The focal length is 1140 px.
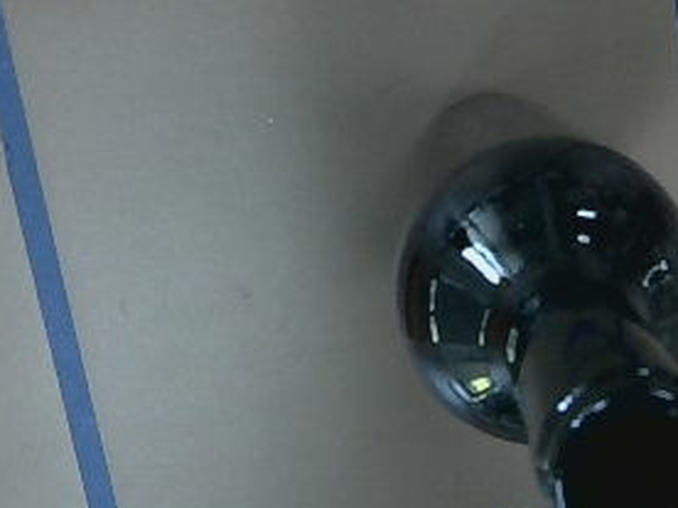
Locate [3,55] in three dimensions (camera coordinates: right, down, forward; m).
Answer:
(-0.114, -0.069, 0.406)

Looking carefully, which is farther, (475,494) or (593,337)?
(475,494)

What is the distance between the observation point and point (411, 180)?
408 millimetres

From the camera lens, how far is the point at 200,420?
0.434 meters

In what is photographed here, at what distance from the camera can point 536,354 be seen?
0.671 ft

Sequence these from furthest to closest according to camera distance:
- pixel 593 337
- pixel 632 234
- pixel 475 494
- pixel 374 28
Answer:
1. pixel 475 494
2. pixel 374 28
3. pixel 632 234
4. pixel 593 337

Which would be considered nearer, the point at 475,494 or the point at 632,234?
the point at 632,234

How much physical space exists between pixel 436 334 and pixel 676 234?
0.198 feet

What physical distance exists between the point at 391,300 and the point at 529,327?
0.650 ft

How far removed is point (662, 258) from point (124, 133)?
224 millimetres

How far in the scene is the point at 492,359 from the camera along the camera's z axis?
0.795 feet

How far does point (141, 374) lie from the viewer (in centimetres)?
43.1

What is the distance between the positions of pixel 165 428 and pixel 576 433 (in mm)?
288

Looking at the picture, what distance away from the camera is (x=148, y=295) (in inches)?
16.68

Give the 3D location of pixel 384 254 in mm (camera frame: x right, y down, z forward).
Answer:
(17, 0, 415)

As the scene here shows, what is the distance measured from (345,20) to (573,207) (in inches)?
6.90

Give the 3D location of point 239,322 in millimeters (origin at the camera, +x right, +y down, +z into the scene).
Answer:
(-35, 25, 424)

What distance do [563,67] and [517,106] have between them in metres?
0.022

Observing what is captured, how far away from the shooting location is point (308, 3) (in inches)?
15.58

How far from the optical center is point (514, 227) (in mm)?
245

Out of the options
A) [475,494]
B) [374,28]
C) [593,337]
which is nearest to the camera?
[593,337]

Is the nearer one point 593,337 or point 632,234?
point 593,337

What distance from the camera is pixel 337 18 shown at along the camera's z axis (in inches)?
15.61
